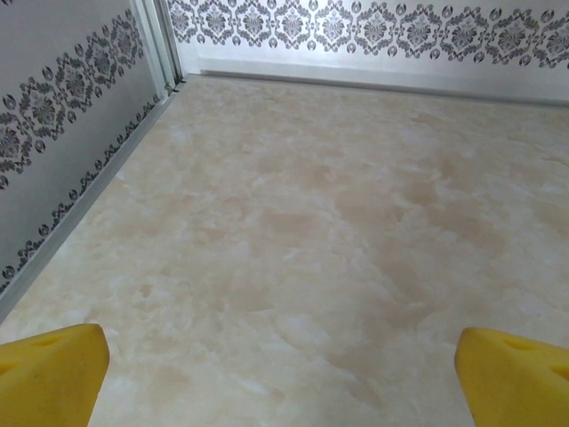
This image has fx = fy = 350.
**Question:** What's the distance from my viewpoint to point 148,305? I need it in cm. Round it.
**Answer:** 30 cm

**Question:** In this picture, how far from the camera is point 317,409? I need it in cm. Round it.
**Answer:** 25 cm

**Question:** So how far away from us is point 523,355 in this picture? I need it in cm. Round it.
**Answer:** 7 cm

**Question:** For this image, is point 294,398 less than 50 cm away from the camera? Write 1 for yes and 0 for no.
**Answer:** 1

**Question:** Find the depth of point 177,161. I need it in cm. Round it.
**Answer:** 43 cm

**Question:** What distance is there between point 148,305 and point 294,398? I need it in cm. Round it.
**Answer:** 15 cm

